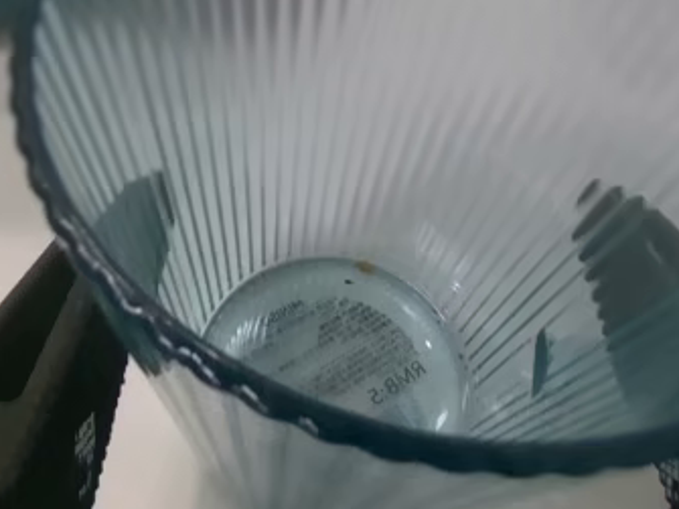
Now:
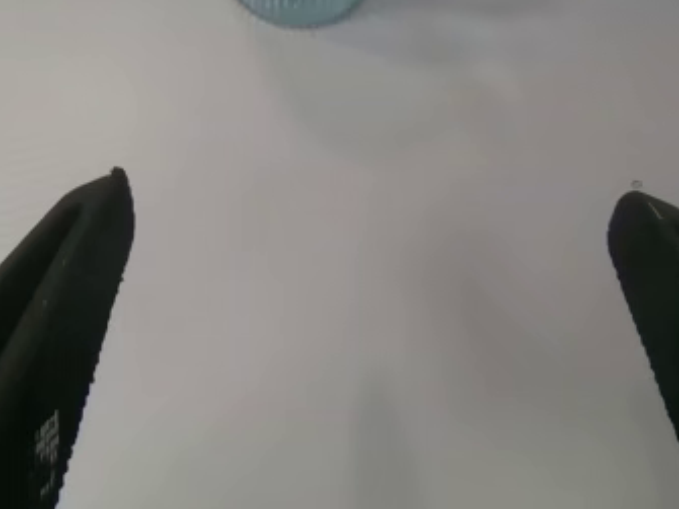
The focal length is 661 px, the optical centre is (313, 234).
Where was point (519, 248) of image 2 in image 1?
out of view
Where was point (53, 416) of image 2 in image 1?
on the gripper
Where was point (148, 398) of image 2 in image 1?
out of view
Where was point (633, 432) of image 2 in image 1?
out of view
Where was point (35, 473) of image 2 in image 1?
on the gripper
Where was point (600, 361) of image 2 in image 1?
out of view
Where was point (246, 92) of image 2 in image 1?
out of view
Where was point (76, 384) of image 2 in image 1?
on the gripper
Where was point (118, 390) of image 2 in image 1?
out of view
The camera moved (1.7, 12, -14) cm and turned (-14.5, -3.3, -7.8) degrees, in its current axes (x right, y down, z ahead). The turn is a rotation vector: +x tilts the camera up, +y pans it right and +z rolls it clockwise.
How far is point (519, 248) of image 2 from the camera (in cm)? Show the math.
In image 1: out of view, so can't triangulate
Depth ~ 28.1 cm
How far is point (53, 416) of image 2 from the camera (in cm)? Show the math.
In image 1: it moves with the camera, so can't triangulate
Depth ~ 9.0 cm
